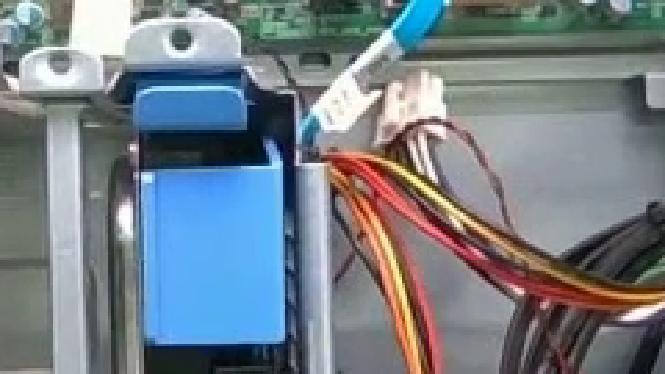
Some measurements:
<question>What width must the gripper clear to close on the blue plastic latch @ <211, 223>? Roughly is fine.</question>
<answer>2 cm</answer>
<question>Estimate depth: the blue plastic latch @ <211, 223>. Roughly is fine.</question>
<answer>16 cm</answer>
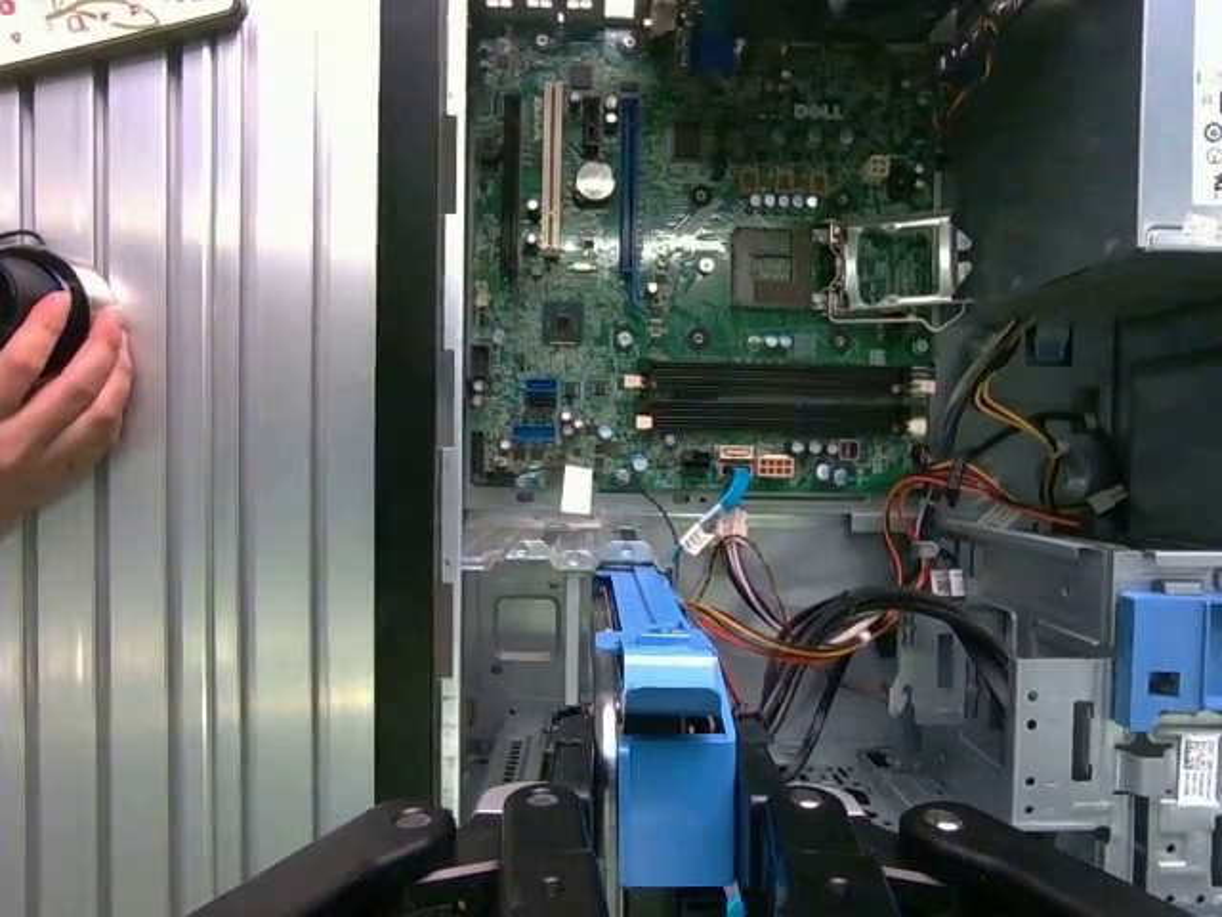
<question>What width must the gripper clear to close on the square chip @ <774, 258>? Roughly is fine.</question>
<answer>4 cm</answer>
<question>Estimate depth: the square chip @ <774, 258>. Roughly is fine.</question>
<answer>41 cm</answer>
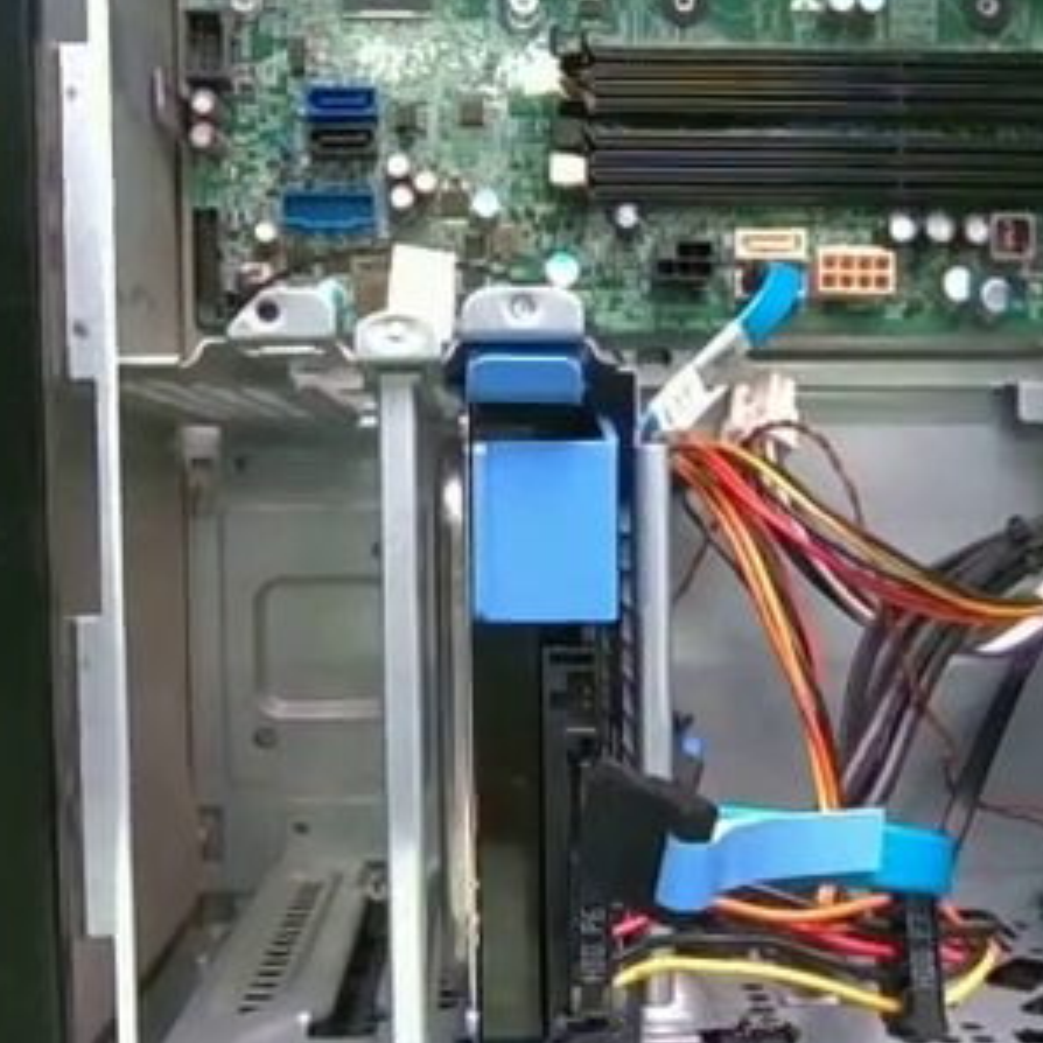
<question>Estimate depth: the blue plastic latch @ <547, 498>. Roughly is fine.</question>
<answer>20 cm</answer>
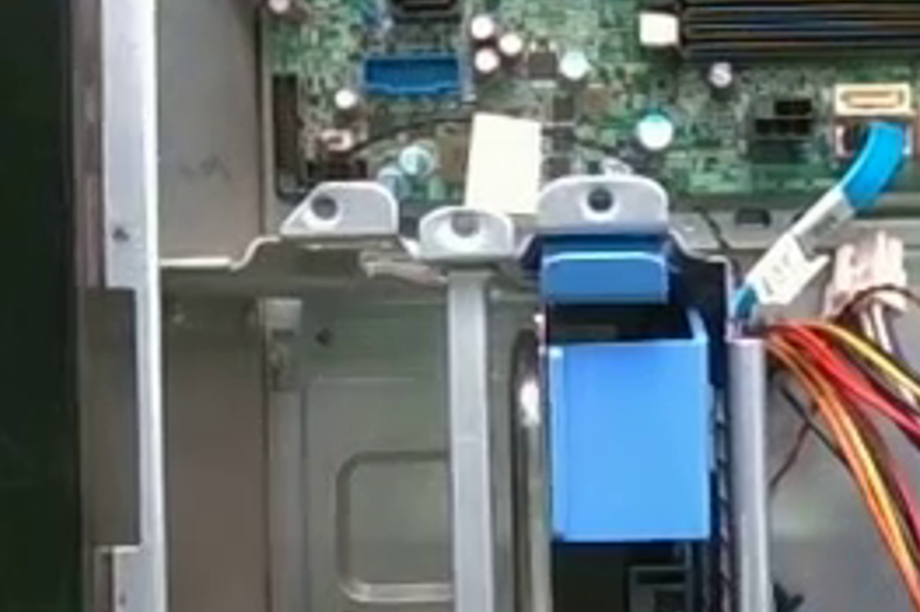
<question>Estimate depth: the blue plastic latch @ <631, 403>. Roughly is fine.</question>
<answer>18 cm</answer>
